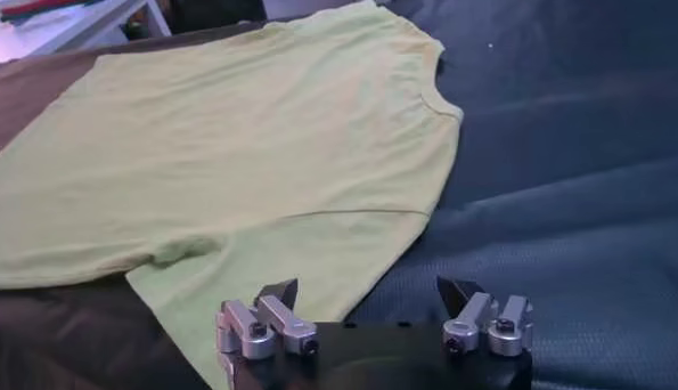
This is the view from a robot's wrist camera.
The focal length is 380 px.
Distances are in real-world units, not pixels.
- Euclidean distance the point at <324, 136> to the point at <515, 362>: 29 centimetres.
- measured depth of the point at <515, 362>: 14 centimetres.
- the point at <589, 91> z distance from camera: 36 centimetres.
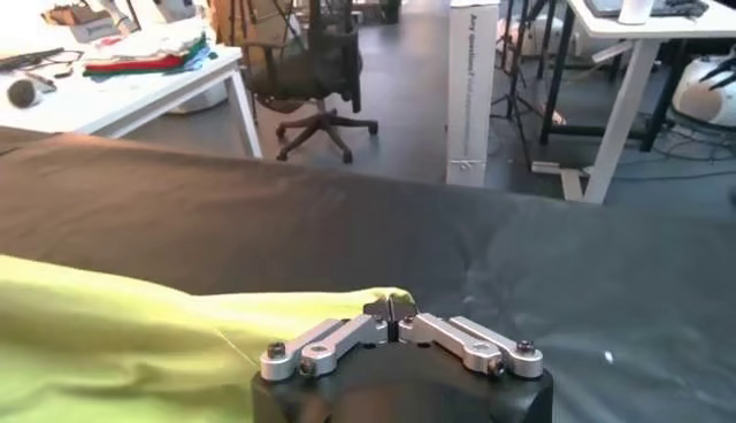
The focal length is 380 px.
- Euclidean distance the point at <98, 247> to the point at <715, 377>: 60 centimetres.
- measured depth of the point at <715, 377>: 27 centimetres.
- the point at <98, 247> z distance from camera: 45 centimetres.
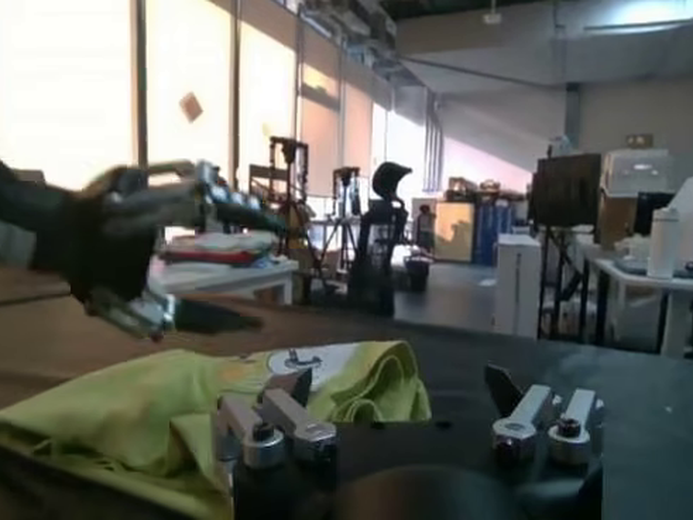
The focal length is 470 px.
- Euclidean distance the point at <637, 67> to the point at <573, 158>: 595 centimetres.
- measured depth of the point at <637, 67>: 653 centimetres.
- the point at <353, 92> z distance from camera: 754 centimetres.
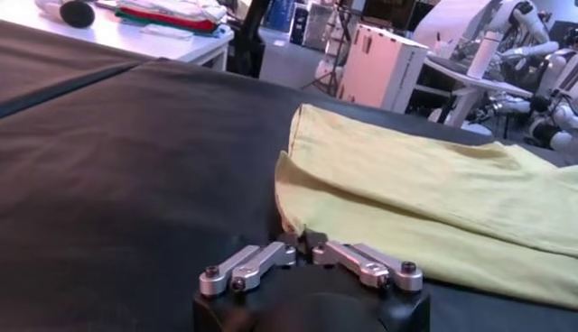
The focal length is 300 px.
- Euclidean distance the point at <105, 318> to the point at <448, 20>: 287 centimetres.
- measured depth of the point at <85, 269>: 18 centimetres.
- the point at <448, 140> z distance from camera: 55 centimetres.
